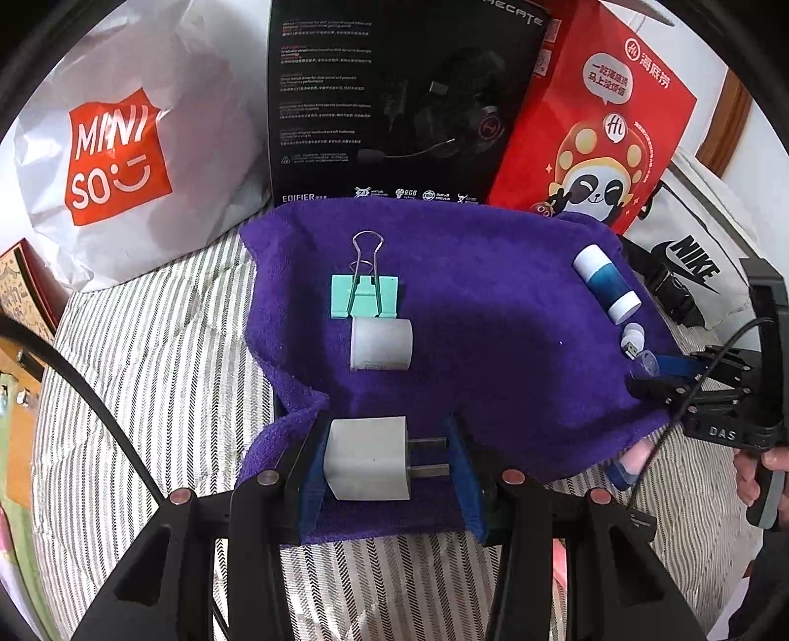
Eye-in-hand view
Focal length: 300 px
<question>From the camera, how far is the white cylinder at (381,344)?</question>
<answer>The depth is 6.0 in.</answer>
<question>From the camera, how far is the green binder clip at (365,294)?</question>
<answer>The depth is 7.2 in.</answer>
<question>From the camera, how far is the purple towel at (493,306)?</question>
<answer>The depth is 8.4 in.</answer>
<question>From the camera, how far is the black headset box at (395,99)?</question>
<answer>The depth is 6.9 in.</answer>
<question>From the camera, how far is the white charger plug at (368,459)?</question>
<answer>The depth is 3.8 in.</answer>
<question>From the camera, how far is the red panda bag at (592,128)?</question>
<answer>The depth is 7.2 in.</answer>
